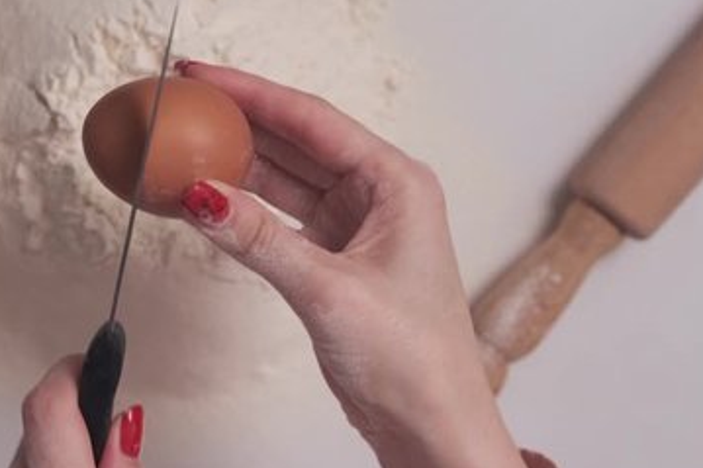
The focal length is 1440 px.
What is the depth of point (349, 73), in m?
0.598
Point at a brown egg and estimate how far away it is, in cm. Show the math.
Pixel: (175, 143)
Edges: (83, 141), (249, 138)
Apparent size = sqrt((249 - 83)^2 + (141 - 138)^2) = 166 px
Physical size ≈ 5.7 cm
Distance from the camera = focal length * physical size / apparent size = 1440 * 5.7 / 166 = 49.4 cm
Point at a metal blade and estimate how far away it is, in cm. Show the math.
Pixel: (143, 159)
Edges: (108, 320), (179, 2)
Apparent size = sqrt((179 - 108)^2 + (320 - 2)^2) = 326 px
Physical size ≈ 10.8 cm
Distance from the camera = focal length * physical size / apparent size = 1440 * 10.8 / 326 = 47.7 cm
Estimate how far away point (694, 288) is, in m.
0.647
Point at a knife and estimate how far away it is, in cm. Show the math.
Pixel: (110, 331)
Edges: (94, 461), (177, 2)
Apparent size = sqrt((177 - 94)^2 + (461 - 2)^2) = 466 px
Physical size ≈ 15.5 cm
Distance from the camera = focal length * physical size / apparent size = 1440 * 15.5 / 466 = 47.9 cm
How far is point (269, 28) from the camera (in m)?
0.579
